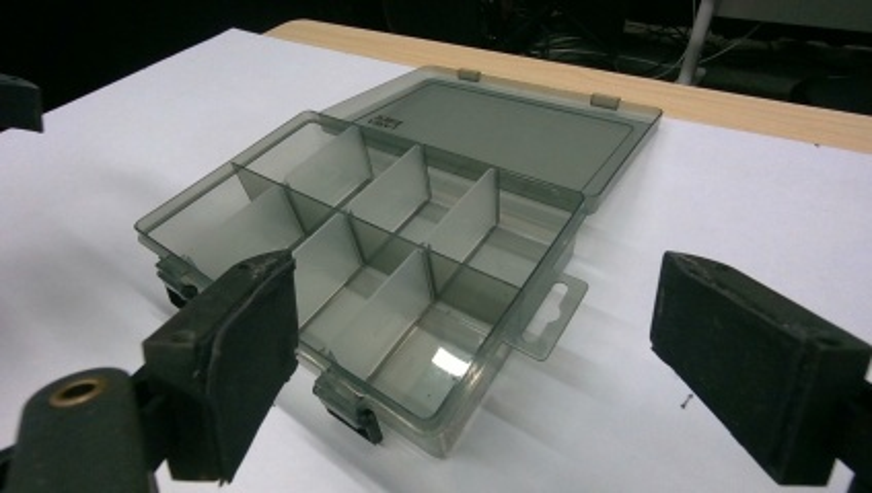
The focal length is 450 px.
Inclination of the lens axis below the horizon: 46°
